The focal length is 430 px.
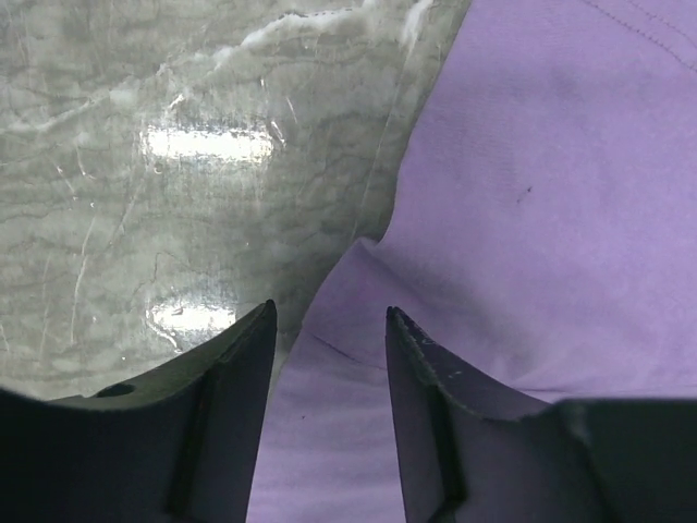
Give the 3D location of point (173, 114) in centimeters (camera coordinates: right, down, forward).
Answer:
(-5.8, -5.0, 14.3)

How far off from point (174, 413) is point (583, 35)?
17.1 cm

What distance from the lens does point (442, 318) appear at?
17.0 centimetres

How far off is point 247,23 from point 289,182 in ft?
0.173

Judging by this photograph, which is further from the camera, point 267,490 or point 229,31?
point 267,490

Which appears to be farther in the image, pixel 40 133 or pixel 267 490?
pixel 267 490

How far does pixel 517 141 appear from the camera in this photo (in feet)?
0.509

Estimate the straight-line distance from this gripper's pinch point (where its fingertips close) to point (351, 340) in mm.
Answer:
25

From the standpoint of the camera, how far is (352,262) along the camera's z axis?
0.161 metres

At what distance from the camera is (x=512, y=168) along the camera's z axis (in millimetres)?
157

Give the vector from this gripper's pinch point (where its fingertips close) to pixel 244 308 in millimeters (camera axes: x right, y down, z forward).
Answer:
(-33, -1, 13)

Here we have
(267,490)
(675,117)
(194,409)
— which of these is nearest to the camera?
(194,409)

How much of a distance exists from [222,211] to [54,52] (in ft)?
0.235

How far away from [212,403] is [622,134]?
0.168m

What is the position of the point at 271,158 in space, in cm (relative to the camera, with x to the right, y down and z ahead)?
(-2.6, -3.7, 14.9)

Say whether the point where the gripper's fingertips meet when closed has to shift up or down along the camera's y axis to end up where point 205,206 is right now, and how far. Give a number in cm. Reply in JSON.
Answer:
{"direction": "up", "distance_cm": 3.8}

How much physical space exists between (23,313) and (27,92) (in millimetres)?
78

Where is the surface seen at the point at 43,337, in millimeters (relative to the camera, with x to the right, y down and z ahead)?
(-114, 27, 158)

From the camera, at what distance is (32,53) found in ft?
0.443

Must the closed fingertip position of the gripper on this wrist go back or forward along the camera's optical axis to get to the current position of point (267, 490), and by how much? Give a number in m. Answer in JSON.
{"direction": "forward", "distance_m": 0.035}

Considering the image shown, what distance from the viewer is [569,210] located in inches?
6.44

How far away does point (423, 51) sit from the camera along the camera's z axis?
0.145m

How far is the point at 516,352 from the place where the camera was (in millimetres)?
178

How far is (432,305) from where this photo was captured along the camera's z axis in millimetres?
169

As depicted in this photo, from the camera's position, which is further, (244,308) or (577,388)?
(577,388)

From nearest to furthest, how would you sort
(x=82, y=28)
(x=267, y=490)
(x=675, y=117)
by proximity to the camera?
(x=82, y=28) < (x=675, y=117) < (x=267, y=490)

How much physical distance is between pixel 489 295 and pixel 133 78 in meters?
0.150
